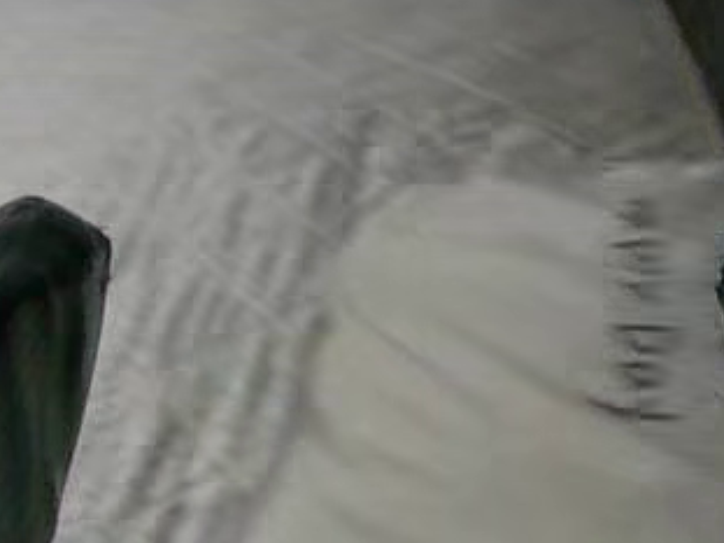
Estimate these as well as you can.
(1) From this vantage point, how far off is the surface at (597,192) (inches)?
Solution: 19.7 inches or so.
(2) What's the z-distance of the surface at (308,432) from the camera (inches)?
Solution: The camera is 16.6 inches from the surface at (308,432).
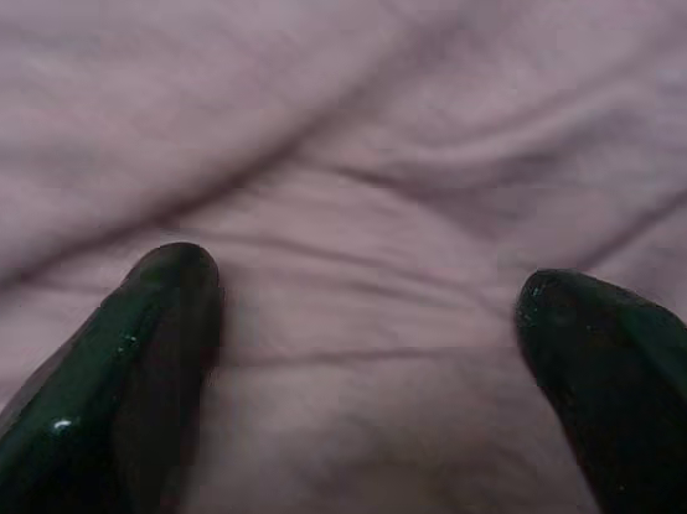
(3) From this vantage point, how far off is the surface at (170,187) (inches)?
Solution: 3.9 inches or so.
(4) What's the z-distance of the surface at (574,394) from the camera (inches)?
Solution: The camera is 3.3 inches from the surface at (574,394).
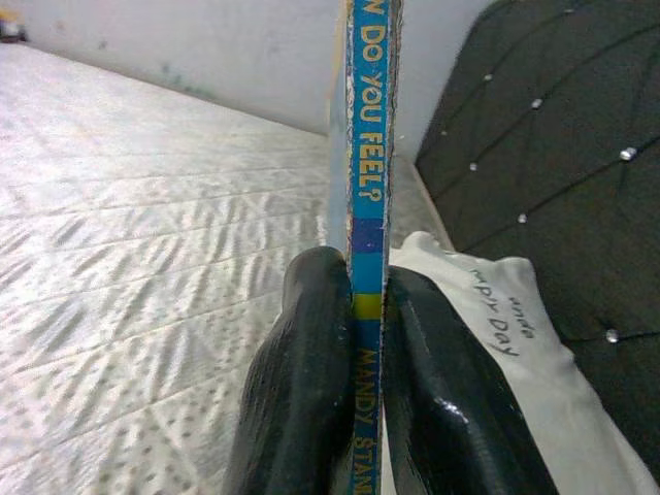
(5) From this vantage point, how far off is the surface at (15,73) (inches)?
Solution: 40.6 inches or so.
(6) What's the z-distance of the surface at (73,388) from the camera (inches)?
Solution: The camera is 17.2 inches from the surface at (73,388).
